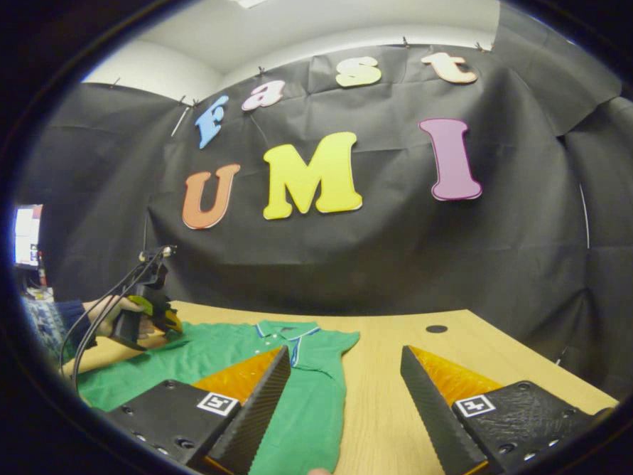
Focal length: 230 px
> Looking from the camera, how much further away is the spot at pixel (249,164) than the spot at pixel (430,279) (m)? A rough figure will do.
0.25m farther.
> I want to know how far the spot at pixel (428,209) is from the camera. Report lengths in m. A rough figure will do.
Maybe 0.57m.
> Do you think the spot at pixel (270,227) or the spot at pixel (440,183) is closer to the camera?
The spot at pixel (440,183).
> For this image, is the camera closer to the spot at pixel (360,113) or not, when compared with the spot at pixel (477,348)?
No
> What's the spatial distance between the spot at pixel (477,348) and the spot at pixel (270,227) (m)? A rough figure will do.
Estimated: 0.70m.
